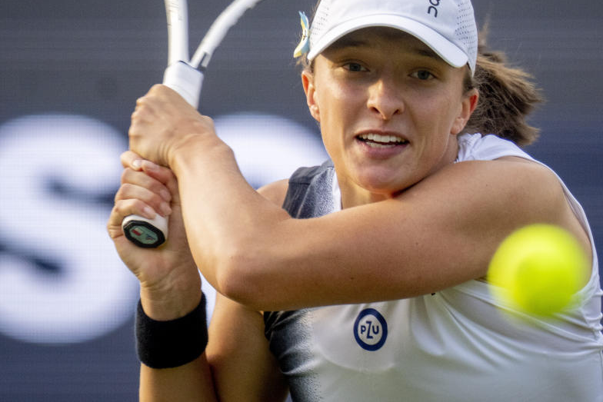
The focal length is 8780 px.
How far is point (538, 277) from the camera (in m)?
8.194
